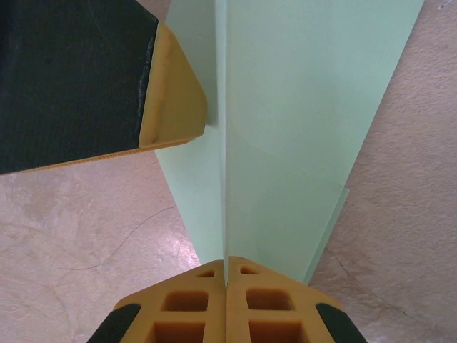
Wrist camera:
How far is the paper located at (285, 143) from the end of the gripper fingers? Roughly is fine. 51 millimeters
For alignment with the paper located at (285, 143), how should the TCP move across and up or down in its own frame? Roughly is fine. right: 21 millimeters / up: 33 millimeters
